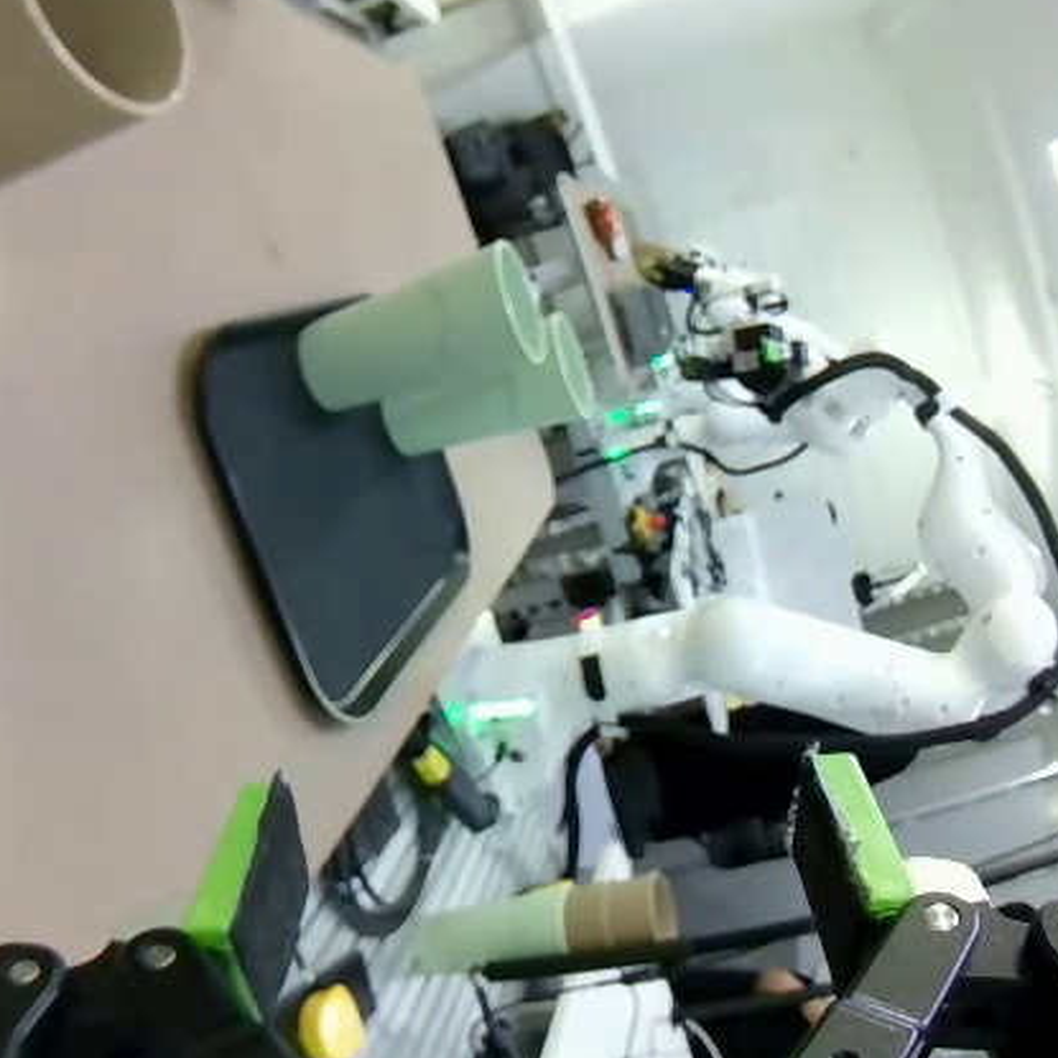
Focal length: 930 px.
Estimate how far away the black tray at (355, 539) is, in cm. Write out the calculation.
Real span: about 26.1 cm
Edges: (271, 317), (405, 665)
Apparent span = sqrt((405 - 271)^2 + (665 - 317)^2) = 373 px
Depth = focal length * real span / apparent span = 930 * 26.1 / 373 = 65.1 cm
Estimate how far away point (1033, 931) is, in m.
0.079
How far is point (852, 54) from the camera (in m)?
4.318
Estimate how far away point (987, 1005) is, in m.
0.077
